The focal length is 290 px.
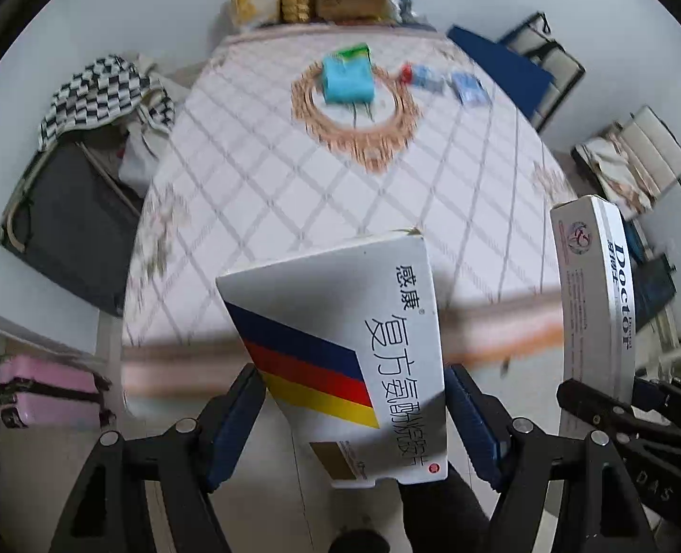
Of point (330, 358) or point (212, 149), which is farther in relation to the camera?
point (212, 149)

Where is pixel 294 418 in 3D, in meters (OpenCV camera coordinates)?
(-0.020, 0.061, 0.115)

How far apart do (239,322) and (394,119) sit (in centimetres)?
42.9

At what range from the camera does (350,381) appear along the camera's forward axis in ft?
0.33

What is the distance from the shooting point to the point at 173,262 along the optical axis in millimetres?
303

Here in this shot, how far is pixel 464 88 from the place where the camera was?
0.46 meters

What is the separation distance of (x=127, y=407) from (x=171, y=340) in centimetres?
10.6

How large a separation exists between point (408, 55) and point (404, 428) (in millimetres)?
751

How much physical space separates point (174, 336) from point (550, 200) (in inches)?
21.33

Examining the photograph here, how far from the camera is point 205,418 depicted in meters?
0.08

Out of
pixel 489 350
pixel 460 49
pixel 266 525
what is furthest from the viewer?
pixel 266 525

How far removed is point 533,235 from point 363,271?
355mm

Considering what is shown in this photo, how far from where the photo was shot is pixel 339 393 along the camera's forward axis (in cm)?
10.4

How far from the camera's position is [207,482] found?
5.7 cm

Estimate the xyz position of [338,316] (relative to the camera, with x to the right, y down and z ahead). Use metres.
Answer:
(-0.001, 0.013, 0.092)

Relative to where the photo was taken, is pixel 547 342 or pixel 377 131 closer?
pixel 547 342

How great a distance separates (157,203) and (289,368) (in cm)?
36.0

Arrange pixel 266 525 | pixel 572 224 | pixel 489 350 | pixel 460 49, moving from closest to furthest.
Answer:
pixel 572 224, pixel 489 350, pixel 460 49, pixel 266 525

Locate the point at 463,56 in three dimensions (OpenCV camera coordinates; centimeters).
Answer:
(32.4, -60.8, 57.8)

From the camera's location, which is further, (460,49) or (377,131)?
(460,49)

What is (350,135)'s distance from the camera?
15.43 inches

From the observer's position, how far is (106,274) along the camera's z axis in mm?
831

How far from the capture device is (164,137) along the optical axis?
0.73 meters
